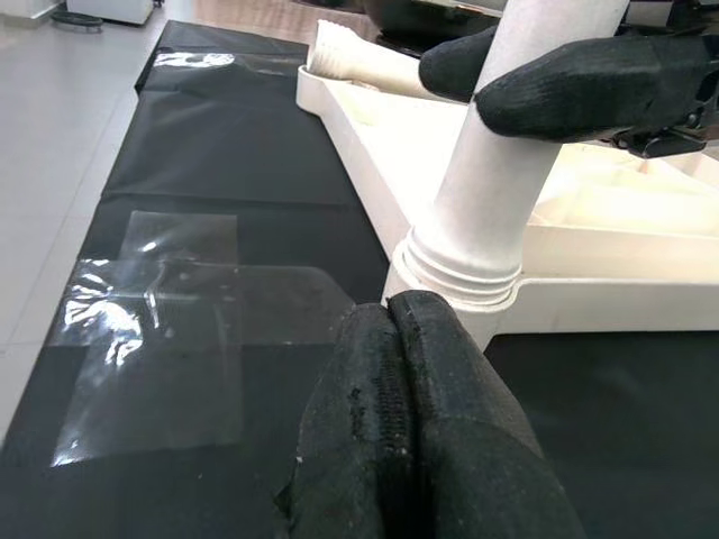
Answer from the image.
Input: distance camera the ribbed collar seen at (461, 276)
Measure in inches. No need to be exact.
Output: About 6 in.
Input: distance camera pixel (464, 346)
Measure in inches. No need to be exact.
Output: About 3 in.
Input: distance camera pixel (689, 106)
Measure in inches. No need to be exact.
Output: About 5 in.
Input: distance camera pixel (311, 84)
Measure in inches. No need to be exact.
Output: About 15 in.
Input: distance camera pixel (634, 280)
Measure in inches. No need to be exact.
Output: About 8 in.
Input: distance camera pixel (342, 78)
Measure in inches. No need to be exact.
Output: About 15 in.
